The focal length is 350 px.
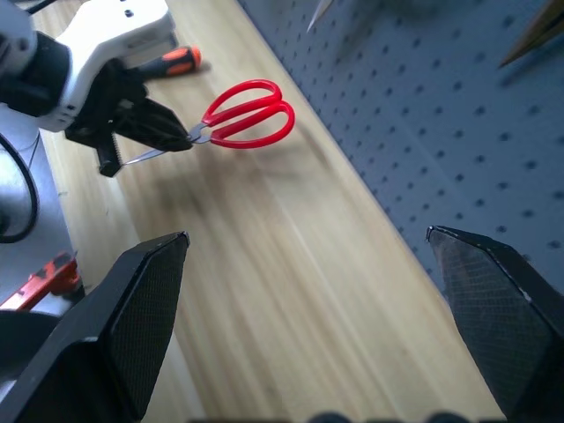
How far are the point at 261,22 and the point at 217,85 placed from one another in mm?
106

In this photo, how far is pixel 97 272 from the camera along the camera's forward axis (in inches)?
12.09

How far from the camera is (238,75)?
0.435m

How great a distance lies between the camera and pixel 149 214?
337 millimetres

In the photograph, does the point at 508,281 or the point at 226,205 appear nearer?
the point at 508,281

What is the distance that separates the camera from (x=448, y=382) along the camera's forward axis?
0.306m

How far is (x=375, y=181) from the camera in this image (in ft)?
1.175

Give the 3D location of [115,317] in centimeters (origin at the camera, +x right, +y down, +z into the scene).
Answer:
(-3.0, 1.9, 6.3)

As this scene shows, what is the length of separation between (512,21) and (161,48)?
0.703 feet

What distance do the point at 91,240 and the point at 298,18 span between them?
0.310 metres

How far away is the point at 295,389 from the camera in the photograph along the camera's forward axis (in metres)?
0.288

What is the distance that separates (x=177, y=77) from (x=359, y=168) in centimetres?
24.7

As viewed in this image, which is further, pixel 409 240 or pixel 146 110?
pixel 409 240

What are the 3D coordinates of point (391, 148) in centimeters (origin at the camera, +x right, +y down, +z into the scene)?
(10.6, -5.8, 32.2)

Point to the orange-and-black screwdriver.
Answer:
(172,60)

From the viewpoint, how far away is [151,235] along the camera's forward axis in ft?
1.074

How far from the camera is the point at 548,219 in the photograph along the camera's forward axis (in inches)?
8.76

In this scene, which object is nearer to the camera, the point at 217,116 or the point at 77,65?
the point at 77,65
